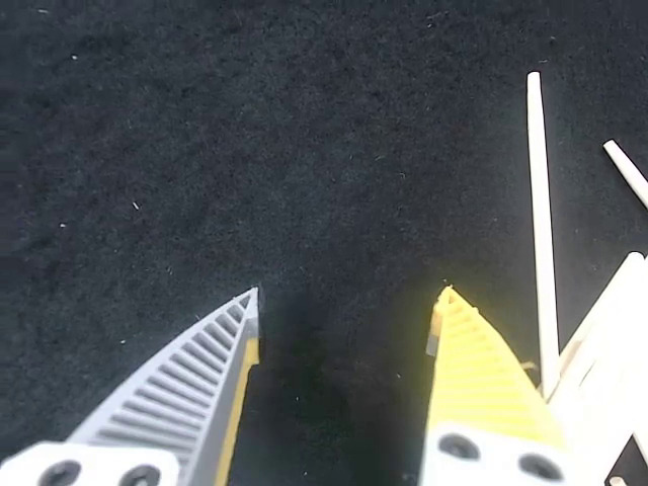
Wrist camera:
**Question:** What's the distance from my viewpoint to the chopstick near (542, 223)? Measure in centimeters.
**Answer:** ~18 centimeters

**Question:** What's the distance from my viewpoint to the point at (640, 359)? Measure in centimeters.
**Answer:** ~17 centimeters

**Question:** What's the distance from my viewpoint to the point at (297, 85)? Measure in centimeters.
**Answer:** ~17 centimeters

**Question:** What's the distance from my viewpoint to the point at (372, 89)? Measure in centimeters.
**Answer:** ~18 centimeters

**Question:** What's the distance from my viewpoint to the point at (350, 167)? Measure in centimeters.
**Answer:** ~17 centimeters

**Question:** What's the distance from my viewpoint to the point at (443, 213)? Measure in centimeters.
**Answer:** ~17 centimeters

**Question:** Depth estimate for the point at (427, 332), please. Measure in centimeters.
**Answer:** ~16 centimeters

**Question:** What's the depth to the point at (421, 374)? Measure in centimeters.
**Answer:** ~16 centimeters

